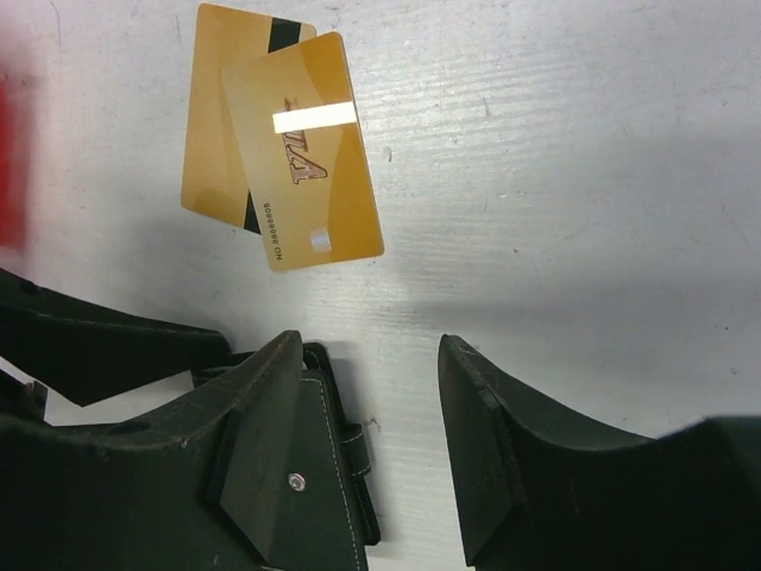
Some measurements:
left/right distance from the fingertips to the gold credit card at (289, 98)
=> Left: 3.2 centimetres
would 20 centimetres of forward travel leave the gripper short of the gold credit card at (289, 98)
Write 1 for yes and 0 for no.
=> 0
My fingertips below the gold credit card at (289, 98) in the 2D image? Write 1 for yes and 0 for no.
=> 1
